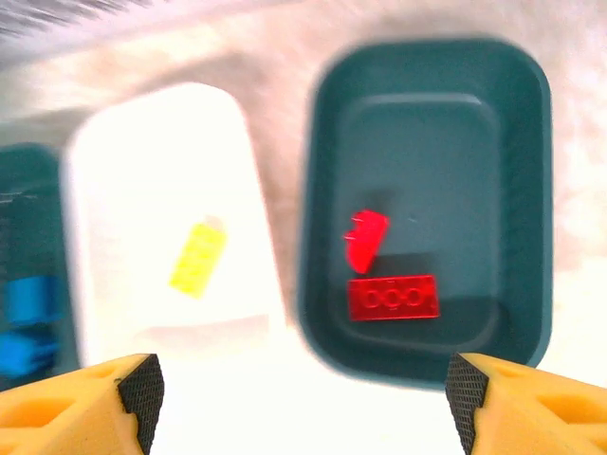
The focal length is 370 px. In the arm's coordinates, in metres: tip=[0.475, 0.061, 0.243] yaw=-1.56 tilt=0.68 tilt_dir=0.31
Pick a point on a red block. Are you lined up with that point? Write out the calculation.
Red block: pixel (386, 298)
Going straight down, the gripper lands at: (367, 323)
Gap right in the image ≈ 0.016 m
Gap up in the image ≈ 0.020 m
Image right, in the arm's axes = (cos(yaw), sin(yaw)) = (cos(-1.56), sin(-1.56)) = (0.011, -1.000)
Image up, in the arm's axes = (-sin(yaw), cos(yaw)) = (1.000, 0.011)
Move = gap right · image right + gap up · image up = 0.016 · (0.011, -1.000) + 0.020 · (1.000, 0.011) = (0.020, -0.016) m
New position = tip + move = (0.475, 0.061) + (0.020, -0.016) = (0.495, 0.045) m
Distance to move = √(0.020² + (-0.016)²) = 0.026 m
Lined up (within 0.02 m)? 0.026 ≥ 0.02, so no
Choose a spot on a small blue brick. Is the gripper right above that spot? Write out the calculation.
Small blue brick: pixel (26, 354)
Going straight down, the gripper lands at: (367, 323)
Gap right in the image ≈ -0.307 m
Gap up in the image ≈ -0.029 m
Image right, in the arm's axes = (cos(yaw), sin(yaw)) = (cos(-1.56), sin(-1.56)) = (0.011, -1.000)
Image up, in the arm's axes = (-sin(yaw), cos(yaw)) = (1.000, 0.011)
Move = gap right · image right + gap up · image up = -0.307 · (0.011, -1.000) + (-0.029) · (1.000, 0.011) = (-0.032, 0.307) m
New position = tip + move = (0.475, 0.061) + (-0.032, 0.307) = (0.443, 0.368) m
Distance to move = √((-0.032)² + 0.307²) = 0.309 m
Lined up (within 0.02 m)? 0.309 ≥ 0.02, so no
